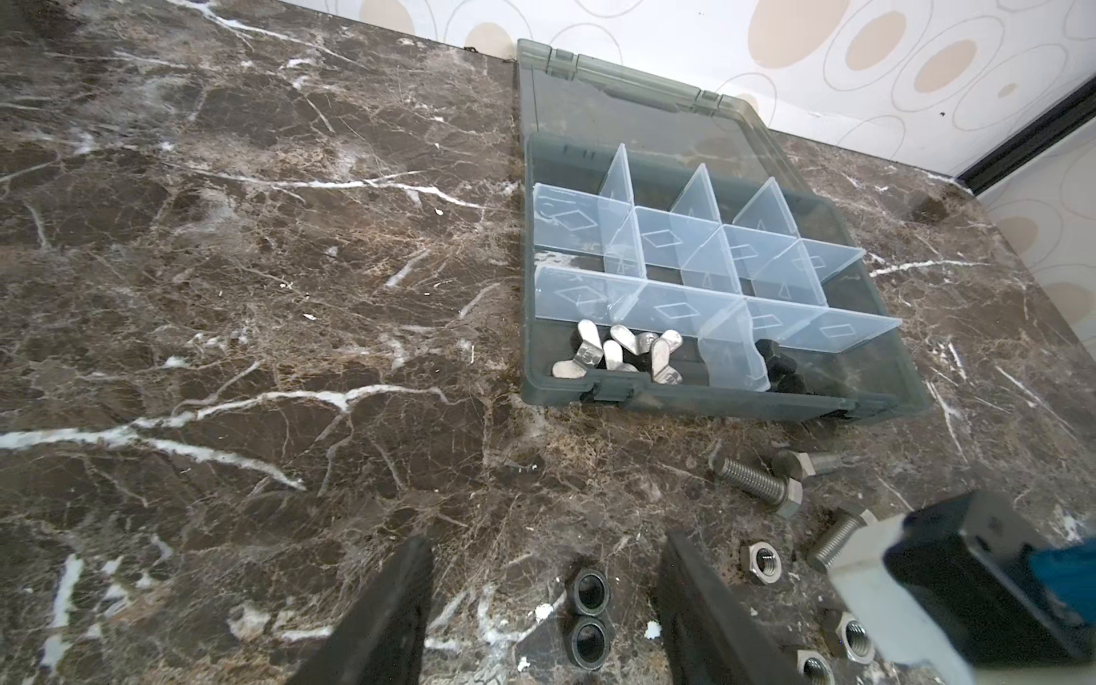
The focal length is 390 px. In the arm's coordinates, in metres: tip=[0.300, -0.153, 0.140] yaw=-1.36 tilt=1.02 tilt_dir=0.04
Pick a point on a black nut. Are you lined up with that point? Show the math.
Black nut: at (588, 638)
Spot straight below the gripper: (479, 570)
Error right in the image ≈ 0.059 m
Error up in the image ≈ -0.029 m
Image right, in the arm's axes = (cos(yaw), sin(yaw)) = (cos(-1.36), sin(-1.36)) = (0.209, -0.978)
Image up, in the arm's axes = (-sin(yaw), cos(yaw)) = (0.978, 0.209)
Move = error right * image right + error up * image up = 0.059 * (0.209, -0.978) + (-0.029) * (0.978, 0.209) = (-0.016, -0.064) m
New position = tip + move = (0.300, -0.153) + (-0.016, -0.064) = (0.284, -0.217) m
Length of the move = sqrt((-0.016)^2 + (-0.064)^2) = 0.066 m
Lined up (within 0.02 m)? 0.066 >= 0.02, so no
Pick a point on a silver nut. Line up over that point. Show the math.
Silver nut: at (850, 643)
Spot straight below the gripper: (479, 570)
Error right in the image ≈ 0.227 m
Error up in the image ≈ -0.036 m
Image right, in the arm's axes = (cos(yaw), sin(yaw)) = (cos(-1.36), sin(-1.36)) = (0.209, -0.978)
Image up, in the arm's axes = (-sin(yaw), cos(yaw)) = (0.978, 0.209)
Move = error right * image right + error up * image up = 0.227 * (0.209, -0.978) + (-0.036) * (0.978, 0.209) = (0.012, -0.230) m
New position = tip + move = (0.300, -0.153) + (0.012, -0.230) = (0.312, -0.383) m
Length of the move = sqrt(0.012^2 + (-0.230)^2) = 0.230 m
Lined up to begin with (within 0.02 m)? 0.230 >= 0.02, so no
